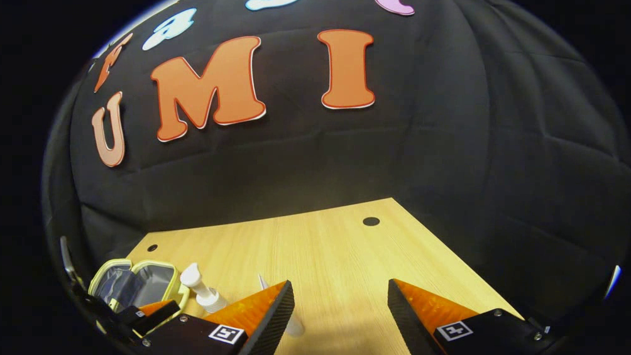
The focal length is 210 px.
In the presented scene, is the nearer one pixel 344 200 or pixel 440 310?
pixel 440 310

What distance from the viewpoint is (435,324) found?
61 millimetres

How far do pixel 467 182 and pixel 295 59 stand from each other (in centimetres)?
74.2

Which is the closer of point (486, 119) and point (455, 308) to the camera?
point (455, 308)

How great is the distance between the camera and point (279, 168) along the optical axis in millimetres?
614

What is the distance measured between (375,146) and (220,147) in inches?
19.18

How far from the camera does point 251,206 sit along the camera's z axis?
2.145ft

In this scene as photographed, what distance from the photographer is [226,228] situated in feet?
2.143

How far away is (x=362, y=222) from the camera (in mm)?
591

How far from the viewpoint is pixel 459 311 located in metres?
0.066

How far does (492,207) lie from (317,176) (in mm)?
672

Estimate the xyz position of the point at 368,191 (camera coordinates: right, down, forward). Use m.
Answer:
(0.192, 0.055, 0.706)

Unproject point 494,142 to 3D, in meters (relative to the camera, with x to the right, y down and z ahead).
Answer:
(0.618, -0.162, 0.488)

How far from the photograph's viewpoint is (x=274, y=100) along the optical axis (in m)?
0.525

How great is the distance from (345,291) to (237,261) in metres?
0.306

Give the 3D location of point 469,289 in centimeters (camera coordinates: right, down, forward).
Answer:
(30.2, 24.7, 24.9)

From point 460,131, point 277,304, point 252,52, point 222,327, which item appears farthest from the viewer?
point 460,131

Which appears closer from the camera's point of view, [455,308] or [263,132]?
[455,308]

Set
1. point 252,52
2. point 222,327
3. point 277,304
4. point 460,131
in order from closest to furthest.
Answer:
point 222,327 < point 277,304 < point 252,52 < point 460,131

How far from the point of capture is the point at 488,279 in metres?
0.507

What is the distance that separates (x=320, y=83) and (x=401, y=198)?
1.869 ft

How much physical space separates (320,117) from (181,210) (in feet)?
1.979

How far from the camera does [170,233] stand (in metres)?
0.645
